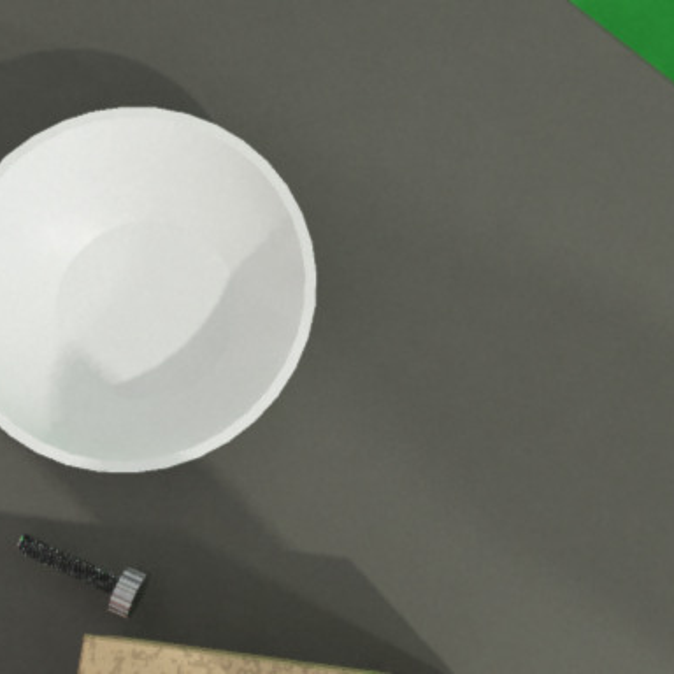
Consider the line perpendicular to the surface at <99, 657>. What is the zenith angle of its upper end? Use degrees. 0 degrees
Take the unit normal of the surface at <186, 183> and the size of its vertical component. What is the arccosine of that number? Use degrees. 49 degrees
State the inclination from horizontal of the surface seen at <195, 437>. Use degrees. 63 degrees
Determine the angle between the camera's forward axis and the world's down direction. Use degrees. 12 degrees
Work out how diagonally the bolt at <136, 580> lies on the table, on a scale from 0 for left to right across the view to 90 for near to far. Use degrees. 24 degrees
